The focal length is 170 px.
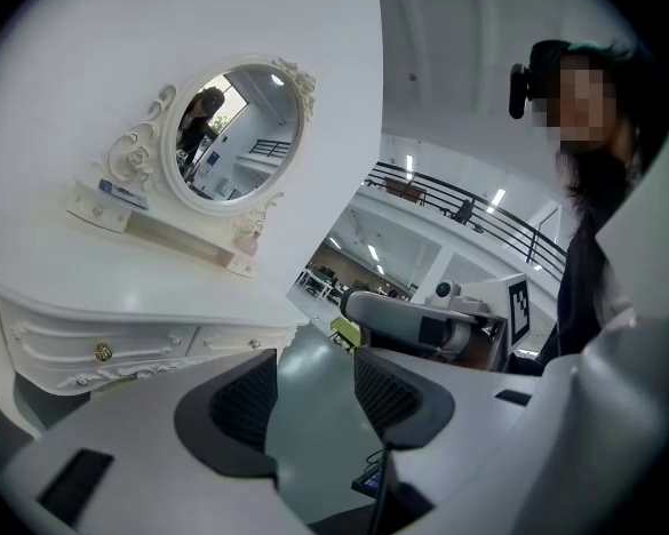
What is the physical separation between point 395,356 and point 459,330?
0.216 ft

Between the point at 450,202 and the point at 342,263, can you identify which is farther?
the point at 342,263

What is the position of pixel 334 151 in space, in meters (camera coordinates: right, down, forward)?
(0.009, -0.656, 0.863)

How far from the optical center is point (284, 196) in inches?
30.29

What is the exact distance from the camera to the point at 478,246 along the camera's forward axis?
234.3 cm

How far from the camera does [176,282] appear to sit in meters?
0.319

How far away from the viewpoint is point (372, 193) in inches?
130.21

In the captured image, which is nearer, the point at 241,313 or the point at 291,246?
the point at 241,313

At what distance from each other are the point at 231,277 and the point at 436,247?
3180mm

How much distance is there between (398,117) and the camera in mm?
3290

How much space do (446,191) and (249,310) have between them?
401.1 centimetres

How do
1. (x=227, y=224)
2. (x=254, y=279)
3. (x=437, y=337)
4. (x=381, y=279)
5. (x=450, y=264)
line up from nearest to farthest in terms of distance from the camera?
(x=437, y=337) < (x=227, y=224) < (x=254, y=279) < (x=450, y=264) < (x=381, y=279)

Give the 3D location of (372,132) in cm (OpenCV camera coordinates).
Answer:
(28.7, -96.8, 103.6)

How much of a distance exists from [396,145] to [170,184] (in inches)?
214.76

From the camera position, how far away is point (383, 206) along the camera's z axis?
323.2 centimetres

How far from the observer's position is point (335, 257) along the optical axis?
5985 mm

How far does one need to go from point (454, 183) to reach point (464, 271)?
281.7 centimetres

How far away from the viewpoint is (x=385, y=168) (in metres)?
3.619

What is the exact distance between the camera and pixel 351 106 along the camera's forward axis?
0.753 meters

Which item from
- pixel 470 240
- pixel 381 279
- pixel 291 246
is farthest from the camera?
pixel 381 279

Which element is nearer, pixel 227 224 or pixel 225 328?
pixel 225 328

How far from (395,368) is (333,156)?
1.053 meters

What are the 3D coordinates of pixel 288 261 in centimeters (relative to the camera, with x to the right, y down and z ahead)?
(-29.5, -4.0, 108.6)
